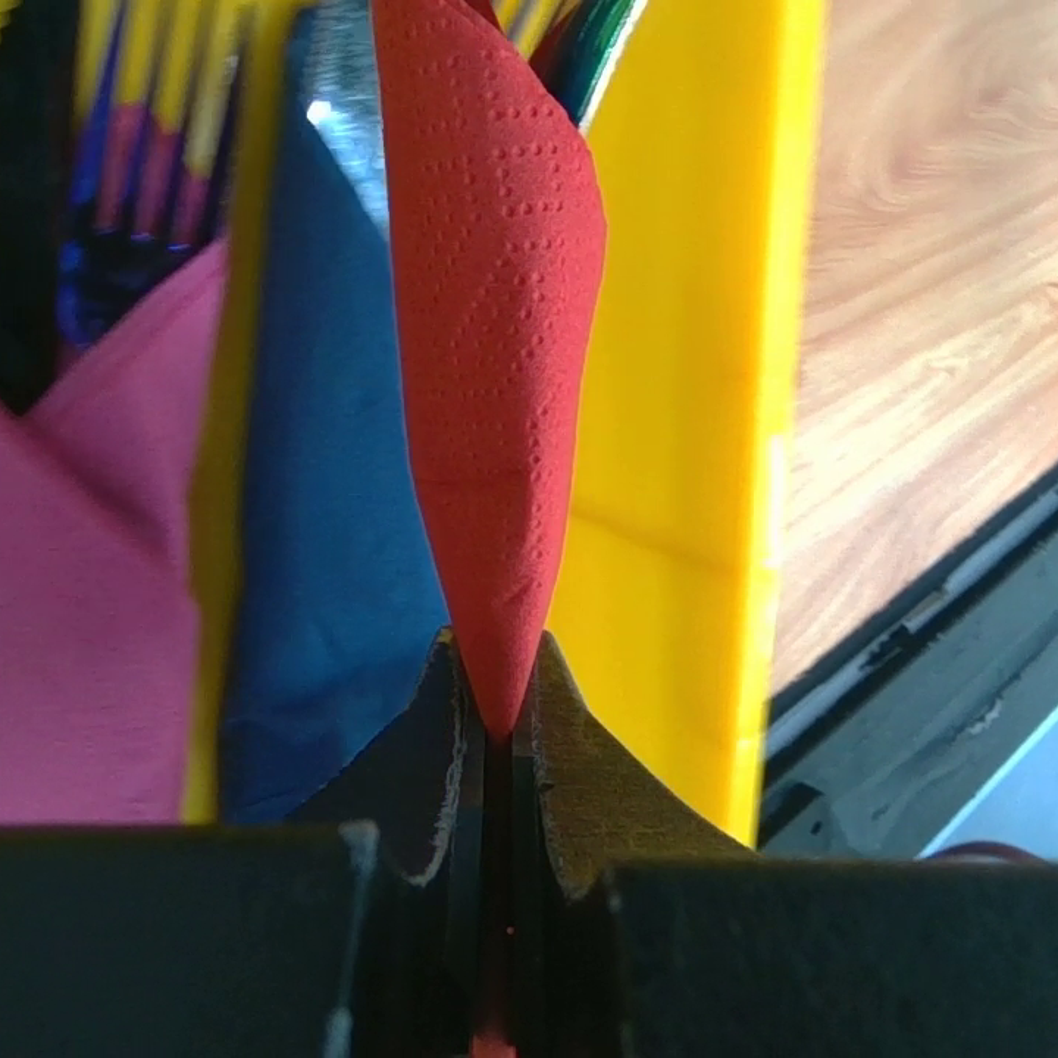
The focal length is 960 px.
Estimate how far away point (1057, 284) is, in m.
0.382
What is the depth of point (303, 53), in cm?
16.3
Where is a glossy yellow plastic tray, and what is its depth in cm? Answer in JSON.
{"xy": [661, 619], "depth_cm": 21.6}
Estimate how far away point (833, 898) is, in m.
0.032
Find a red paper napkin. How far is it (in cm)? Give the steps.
Location: (498, 225)
Edge pixels: (403, 372), (581, 358)
Apparent span = sqrt((581 - 403)^2 + (372 - 358)^2) = 179 px
Real span ≈ 1.8 cm
Depth = focal length * real span / apparent span = 960 * 1.8 / 179 = 9.7 cm
